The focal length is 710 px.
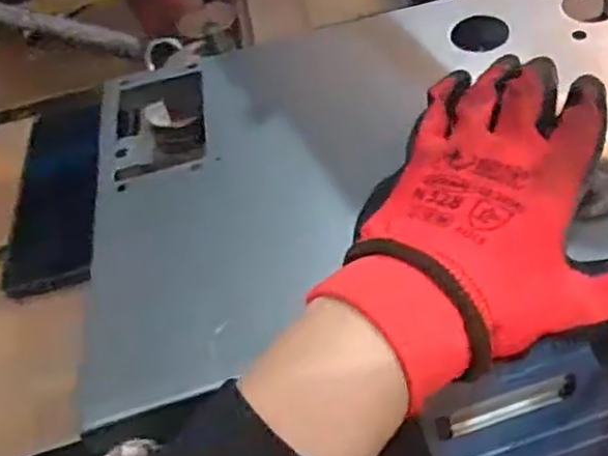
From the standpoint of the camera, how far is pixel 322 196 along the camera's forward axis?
1.102 feet

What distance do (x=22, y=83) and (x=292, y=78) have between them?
423 mm

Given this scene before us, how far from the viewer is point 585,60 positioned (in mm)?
338

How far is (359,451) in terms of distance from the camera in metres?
0.229

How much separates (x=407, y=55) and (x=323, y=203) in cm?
10.4

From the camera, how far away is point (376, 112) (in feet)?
1.182

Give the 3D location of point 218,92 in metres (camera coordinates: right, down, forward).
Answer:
(-0.043, -0.072, 0.385)

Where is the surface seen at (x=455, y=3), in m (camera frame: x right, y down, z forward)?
(0.087, -0.130, 0.396)

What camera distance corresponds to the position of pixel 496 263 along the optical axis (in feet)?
0.789

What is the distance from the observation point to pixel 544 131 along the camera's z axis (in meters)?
0.275

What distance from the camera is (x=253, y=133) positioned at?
365mm

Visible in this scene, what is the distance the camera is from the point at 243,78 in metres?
0.392

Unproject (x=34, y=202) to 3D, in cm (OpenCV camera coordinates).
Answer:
(-18.1, -2.1, 54.4)

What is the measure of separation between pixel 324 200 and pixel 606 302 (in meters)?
0.137

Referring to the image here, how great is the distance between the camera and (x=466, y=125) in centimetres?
29.1
